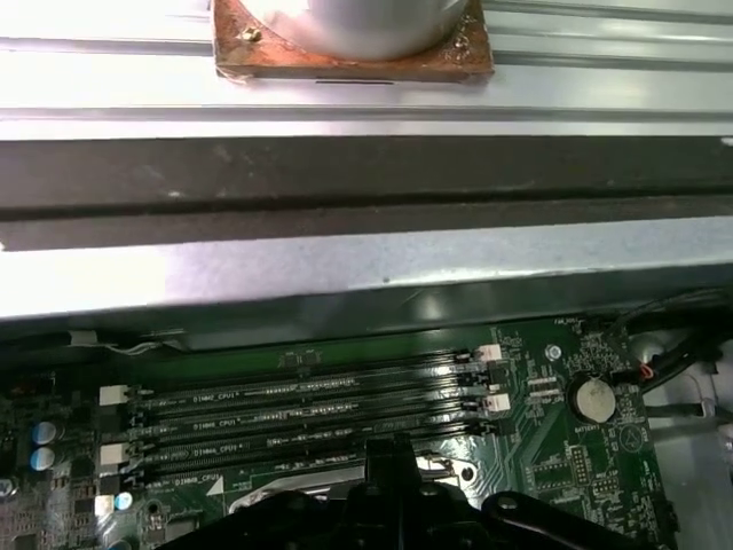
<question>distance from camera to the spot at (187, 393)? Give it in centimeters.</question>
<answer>Looking through the camera, the spot at (187, 393) is about 18.0 cm away.</answer>
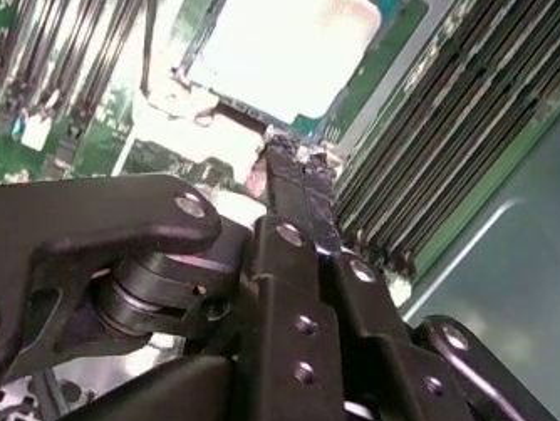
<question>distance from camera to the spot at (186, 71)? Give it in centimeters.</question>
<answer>Looking through the camera, the spot at (186, 71) is about 20.7 cm away.</answer>
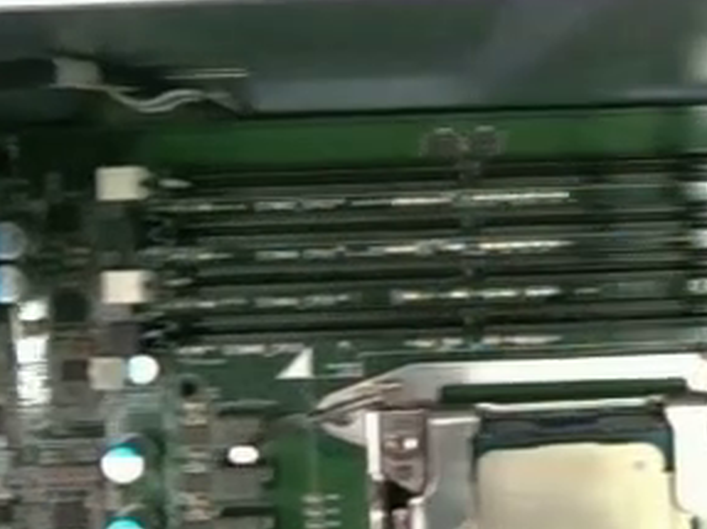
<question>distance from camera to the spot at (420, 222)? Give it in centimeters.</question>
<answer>Looking through the camera, the spot at (420, 222) is about 20.5 cm away.</answer>
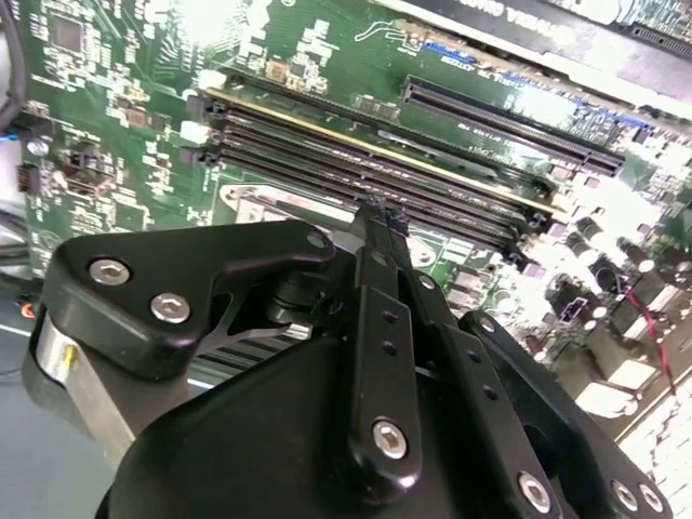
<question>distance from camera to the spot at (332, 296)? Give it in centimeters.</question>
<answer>Looking through the camera, the spot at (332, 296) is about 10.9 cm away.</answer>
